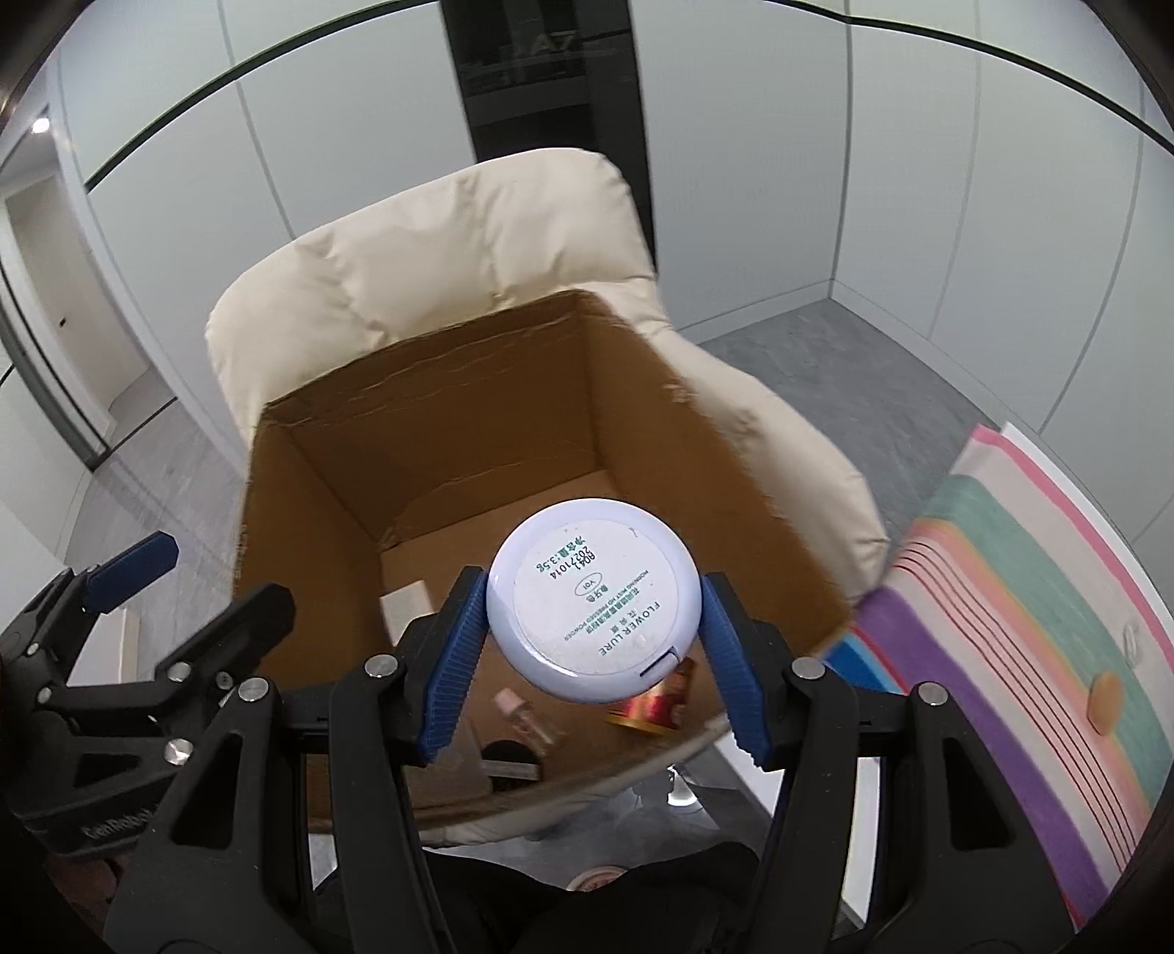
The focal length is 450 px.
I need the width of the round compact at pixel column 593, row 601. Probably around 55 mm.
Do you think the bottle at pixel column 540, row 733 or the round compact at pixel column 593, row 601 is closer to the camera? The round compact is closer.
